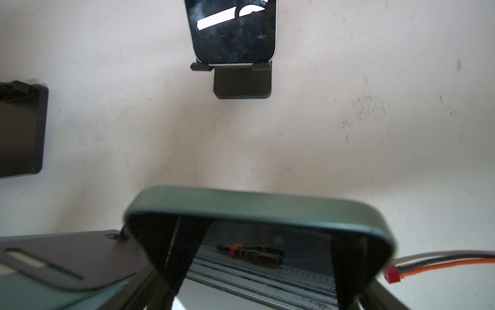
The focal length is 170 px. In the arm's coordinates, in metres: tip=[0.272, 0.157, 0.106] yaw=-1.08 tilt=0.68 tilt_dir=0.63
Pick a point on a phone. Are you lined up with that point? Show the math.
Phone: pixel (232, 27)
Spot straight below the gripper: (262, 220)
Error right in the image: about -0.019 m
Error up in the image: about 0.153 m
Image right, in the arm's axes = (cos(yaw), sin(yaw)) = (cos(-1.08), sin(-1.08)) = (0.471, -0.882)
Image up, in the arm's axes = (-sin(yaw), cos(yaw)) = (0.882, 0.471)
Move = error right * image right + error up * image up = -0.019 * (0.471, -0.882) + 0.153 * (0.882, 0.471) = (0.126, 0.089) m
New position = tip + move = (0.272, 0.157) + (0.126, 0.089) = (0.398, 0.246) m
Distance to move = sqrt(0.126^2 + 0.089^2) = 0.154 m
Lined up (within 0.02 m)? 0.154 >= 0.02, so no
